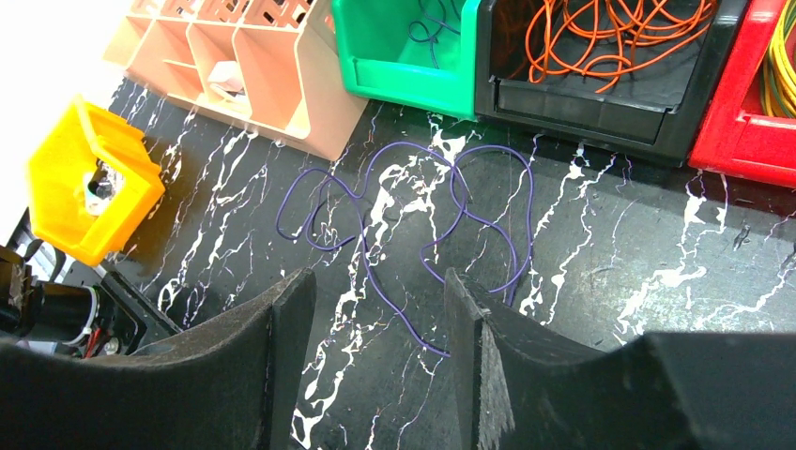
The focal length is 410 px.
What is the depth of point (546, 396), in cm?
5.0
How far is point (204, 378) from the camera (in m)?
0.062
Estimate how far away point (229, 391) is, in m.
0.071
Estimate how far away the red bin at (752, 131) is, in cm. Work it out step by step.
Physical span ≈ 6.6 cm
Opposite edges: (742, 23), (742, 177)
Apparent span = 177 - 23 = 154 px
Distance from the camera = focal length · physical span / apparent span = 410 · 6.6 / 154 = 17.6 cm
